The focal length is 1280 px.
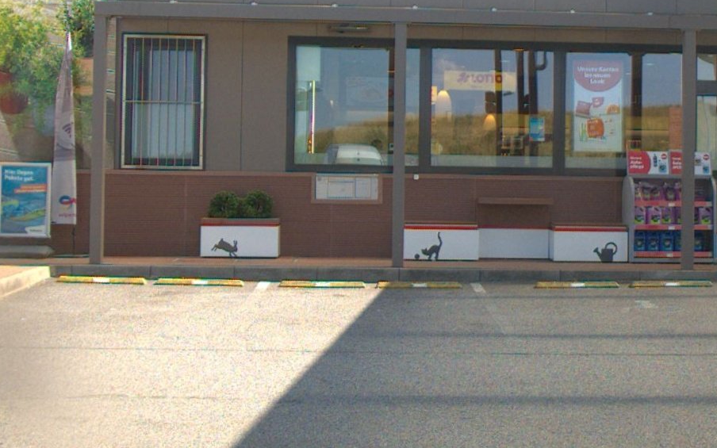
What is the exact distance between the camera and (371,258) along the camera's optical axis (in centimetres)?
1716

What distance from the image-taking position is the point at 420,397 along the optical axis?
8.37m

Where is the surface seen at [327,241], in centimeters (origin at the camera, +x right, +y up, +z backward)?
(-41, -23, -1752)

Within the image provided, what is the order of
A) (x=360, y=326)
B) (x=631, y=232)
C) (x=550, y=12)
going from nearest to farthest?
(x=360, y=326)
(x=550, y=12)
(x=631, y=232)

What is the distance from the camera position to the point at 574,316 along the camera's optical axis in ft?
40.7

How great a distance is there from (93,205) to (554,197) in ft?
20.4

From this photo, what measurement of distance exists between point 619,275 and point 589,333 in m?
4.67

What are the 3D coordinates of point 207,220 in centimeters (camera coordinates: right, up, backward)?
(-197, 6, -1706)

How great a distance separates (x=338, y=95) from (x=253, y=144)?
175 inches

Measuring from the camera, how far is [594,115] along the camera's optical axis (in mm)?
17802

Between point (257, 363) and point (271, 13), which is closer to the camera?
point (257, 363)

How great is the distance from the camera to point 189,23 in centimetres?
1749

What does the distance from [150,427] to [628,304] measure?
7036 millimetres

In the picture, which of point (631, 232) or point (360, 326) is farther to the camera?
point (631, 232)

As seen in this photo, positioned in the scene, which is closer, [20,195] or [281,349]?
[281,349]

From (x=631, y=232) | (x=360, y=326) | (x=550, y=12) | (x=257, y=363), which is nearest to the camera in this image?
(x=257, y=363)

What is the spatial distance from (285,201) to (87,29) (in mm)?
3434

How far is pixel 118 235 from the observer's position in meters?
17.5

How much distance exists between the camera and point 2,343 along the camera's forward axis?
415 inches

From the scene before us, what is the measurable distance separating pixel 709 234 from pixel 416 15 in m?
5.09

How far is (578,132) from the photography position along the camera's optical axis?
1775 centimetres

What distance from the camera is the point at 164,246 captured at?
17519 mm

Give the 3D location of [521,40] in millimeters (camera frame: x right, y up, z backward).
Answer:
(2244, 2408, -17469)
